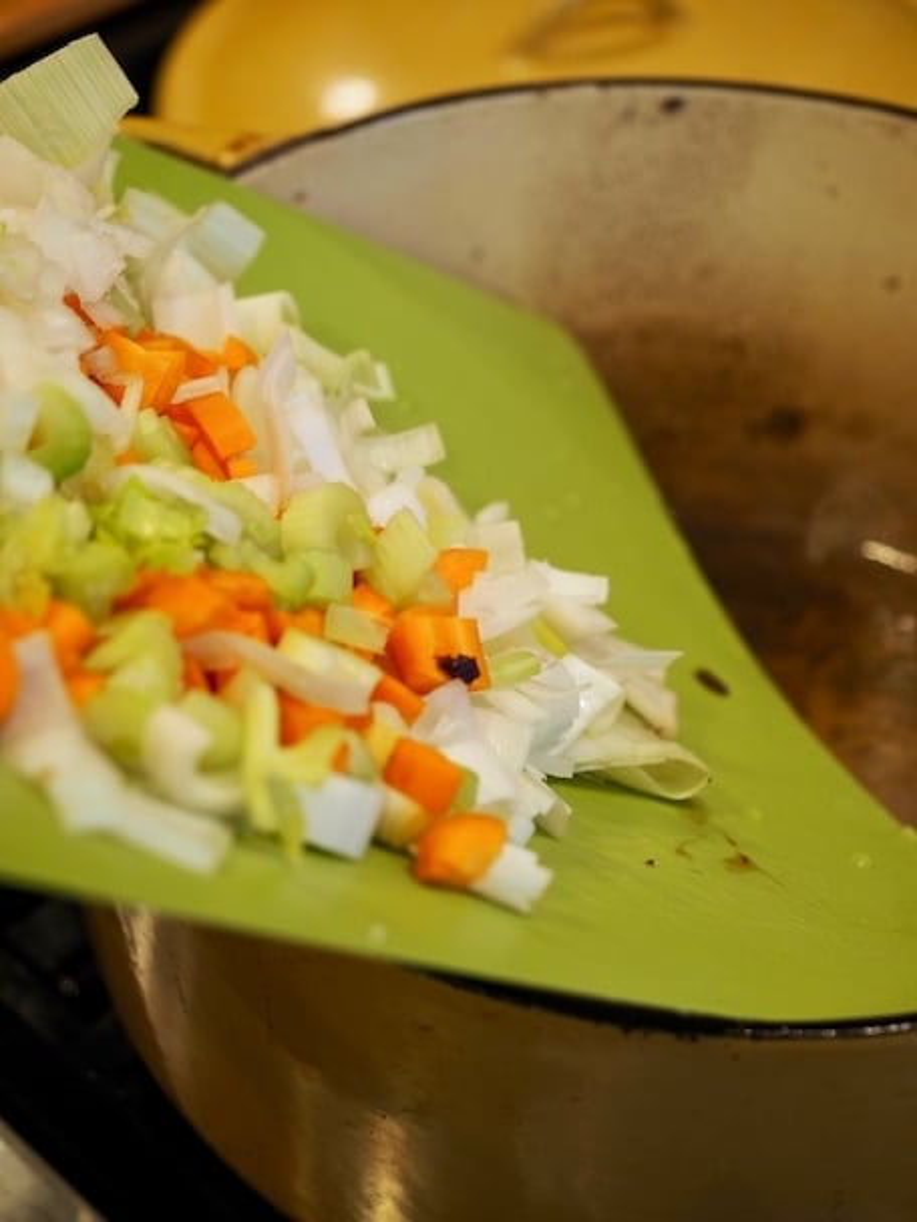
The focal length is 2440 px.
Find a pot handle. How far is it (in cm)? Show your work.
Position in the image: (200, 141)
Edges: (119, 125), (282, 143)
Size in the image = sqrt((282 - 119)^2 + (143 - 125)^2) = 164 px
Actual size ≈ 4.5 cm
Depth = focal length * actual size / size in the image = 2440 * 4.5 / 164 = 67.0 cm
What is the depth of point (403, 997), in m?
0.451
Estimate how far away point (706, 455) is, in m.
0.785
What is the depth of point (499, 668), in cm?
50.9
